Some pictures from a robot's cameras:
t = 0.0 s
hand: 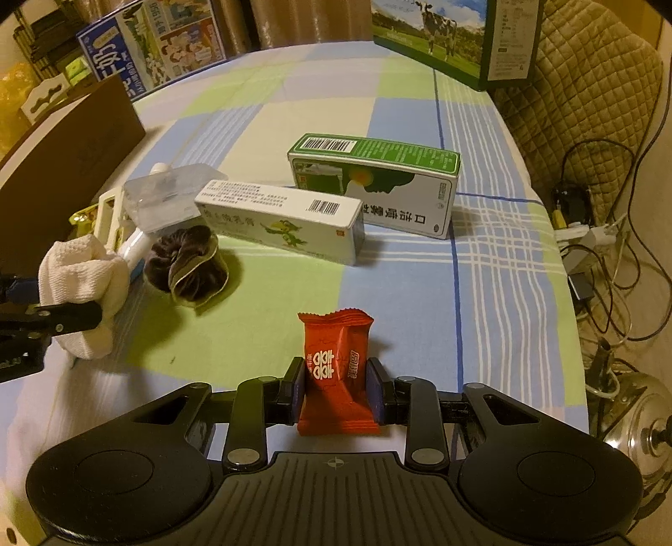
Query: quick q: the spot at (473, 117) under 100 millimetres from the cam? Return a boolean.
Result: False
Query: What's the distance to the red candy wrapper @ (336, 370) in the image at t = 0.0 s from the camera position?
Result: 124 millimetres.
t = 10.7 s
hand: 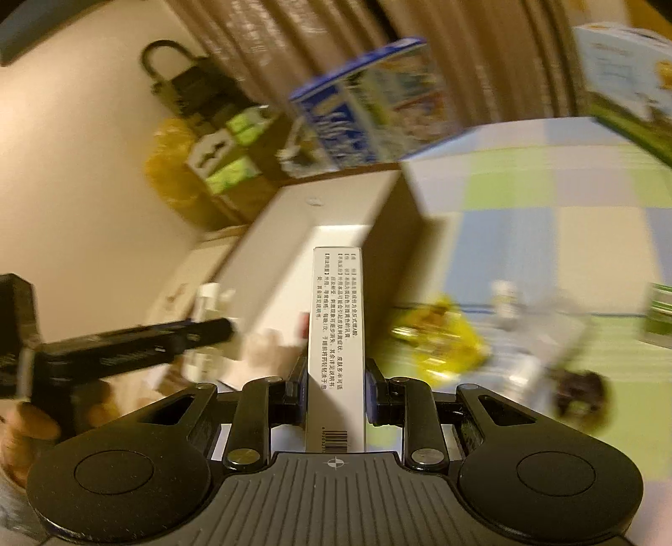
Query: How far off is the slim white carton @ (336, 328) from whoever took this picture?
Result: 131 millimetres.
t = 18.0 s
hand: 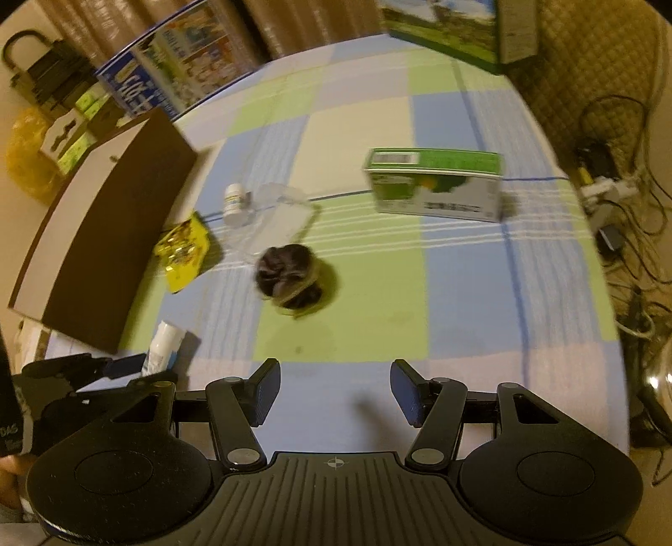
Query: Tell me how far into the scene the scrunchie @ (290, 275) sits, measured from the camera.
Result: 247 millimetres.
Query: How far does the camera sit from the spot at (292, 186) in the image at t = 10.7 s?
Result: 527 millimetres.
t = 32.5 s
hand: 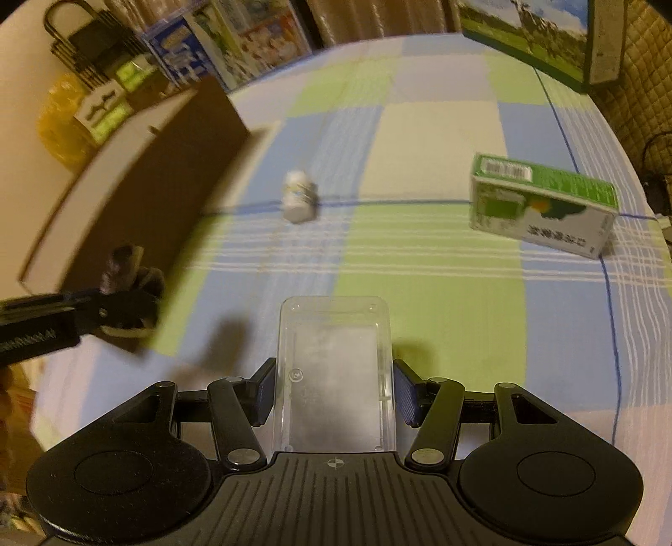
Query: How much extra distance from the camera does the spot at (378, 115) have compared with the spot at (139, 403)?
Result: 269 millimetres.
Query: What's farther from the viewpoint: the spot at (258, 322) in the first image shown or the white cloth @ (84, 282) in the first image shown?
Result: The spot at (258, 322) in the first image shown.
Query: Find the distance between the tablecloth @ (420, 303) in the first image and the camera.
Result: 189 millimetres.
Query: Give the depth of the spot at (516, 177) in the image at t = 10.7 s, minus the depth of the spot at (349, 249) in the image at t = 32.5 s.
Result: 158 millimetres.
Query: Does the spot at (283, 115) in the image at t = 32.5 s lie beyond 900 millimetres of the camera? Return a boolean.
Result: False
